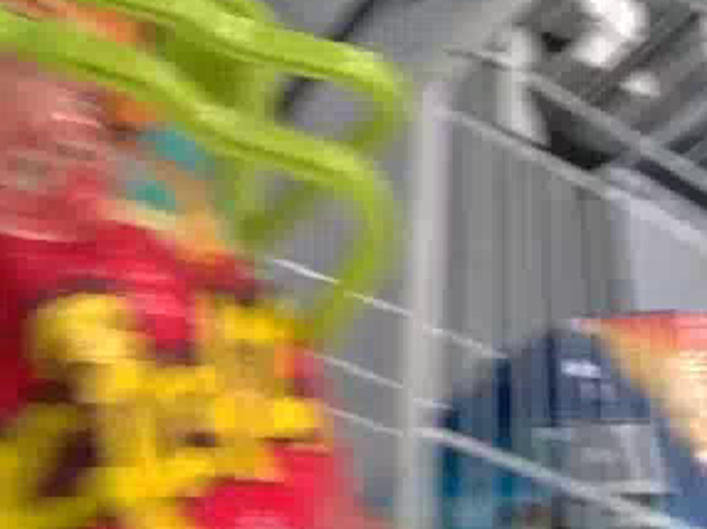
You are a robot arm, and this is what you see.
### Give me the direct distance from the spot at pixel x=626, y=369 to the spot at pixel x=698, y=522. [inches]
3.0 inches

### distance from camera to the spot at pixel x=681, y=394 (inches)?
18.3 inches

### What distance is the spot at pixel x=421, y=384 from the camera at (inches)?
13.3 inches

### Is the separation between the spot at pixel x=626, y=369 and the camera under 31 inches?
yes

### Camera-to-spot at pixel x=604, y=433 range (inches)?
17.8 inches

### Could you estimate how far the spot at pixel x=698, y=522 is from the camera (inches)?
16.9 inches

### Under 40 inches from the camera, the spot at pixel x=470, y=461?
yes

